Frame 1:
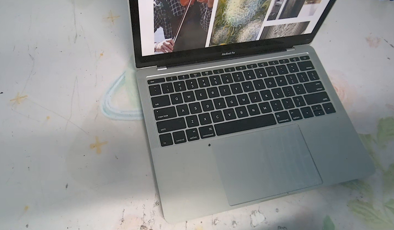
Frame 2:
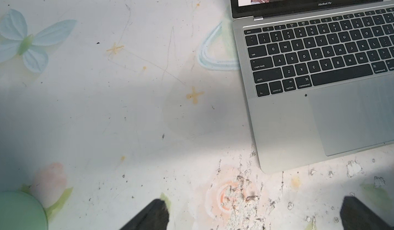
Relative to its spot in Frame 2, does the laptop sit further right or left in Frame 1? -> left
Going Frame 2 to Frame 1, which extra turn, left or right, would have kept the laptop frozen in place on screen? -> left
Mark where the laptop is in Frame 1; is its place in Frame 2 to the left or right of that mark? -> right
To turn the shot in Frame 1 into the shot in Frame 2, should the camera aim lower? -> yes
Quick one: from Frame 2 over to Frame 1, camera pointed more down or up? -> up
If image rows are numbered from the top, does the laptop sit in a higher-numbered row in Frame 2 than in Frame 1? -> no
